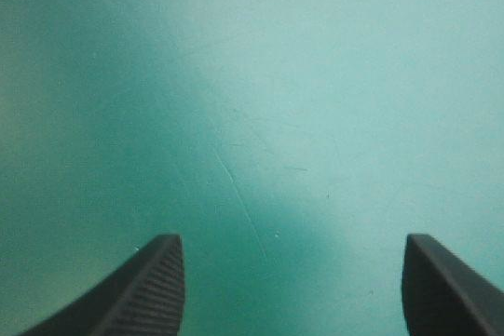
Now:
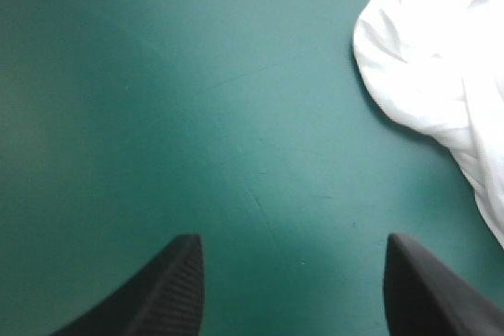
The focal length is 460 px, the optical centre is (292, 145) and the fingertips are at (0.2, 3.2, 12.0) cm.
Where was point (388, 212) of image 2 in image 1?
[363, 183]
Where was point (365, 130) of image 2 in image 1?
[341, 100]
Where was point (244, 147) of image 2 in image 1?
[217, 117]
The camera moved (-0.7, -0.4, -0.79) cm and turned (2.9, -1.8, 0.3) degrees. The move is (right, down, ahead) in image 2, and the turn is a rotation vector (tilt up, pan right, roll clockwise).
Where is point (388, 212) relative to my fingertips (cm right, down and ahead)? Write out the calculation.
Match in image 1: (363, 183)
Lens distortion: small
Corrected for the turn = (363, 183) rotated by (-2.9, 1.8, -0.3) degrees = (379, 206)
Shift in x = 379 − 388 = -9 px, too small to triangulate
Depth ≈ 30.0 cm
Right of the camera = (x − centre x) × depth ÷ focal length = (388 − 292) × 30.0 ÷ 460 = 6.3 cm
Down from the camera = (y − centre y) × depth ÷ focal length = (212 − 145) × 30.0 ÷ 460 = 4.4 cm
Offset = (right, down, depth) − fingertips = (6.3, 4.4, 30.0) − (0.2, 3.2, 12.0) = (6.1, 1.2, 18.0) cm
Between the fingers? no
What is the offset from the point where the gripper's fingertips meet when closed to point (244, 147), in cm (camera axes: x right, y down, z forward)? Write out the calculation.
Match in image 1: (217, 117)
Lens distortion: small
Corrected for the turn = (217, 117) rotated by (-2.9, 1.8, -0.3) degrees = (232, 141)
Shift in x = 232 − 244 = -12 px
Pixels from centre = 232 − 292 = -60 px
Depth = (focal length × move right − pixels from centre × move ahead) ÷ shift = (460 × (-0.7) − (-60) × (-0.79)) ÷ (-12) = (-322 − 47.4) ÷ (-12) = -369.4 ÷ (-12) = 30.8 cm
Right of the camera = (x − centre x) × depth ÷ focal length = (244 − 292) × 30.8 ÷ 460 = -3.2 cm
Down from the camera = (y − centre y) × depth ÷ focal length = (147 − 145) × 30.8 ÷ 460 = 0.1 cm
Offset = (right, down, depth) − fingertips = (-3.2, 0.1, 30.8) − (0.2, 3.2, 12.0) = (-3.4, -3.1, 18.8) cm
Between the fingers? no
